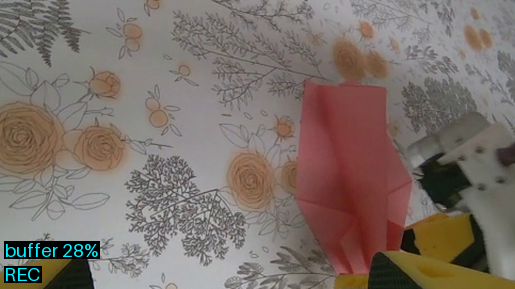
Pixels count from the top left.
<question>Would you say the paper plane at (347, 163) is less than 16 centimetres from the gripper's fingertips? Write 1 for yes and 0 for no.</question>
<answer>0</answer>
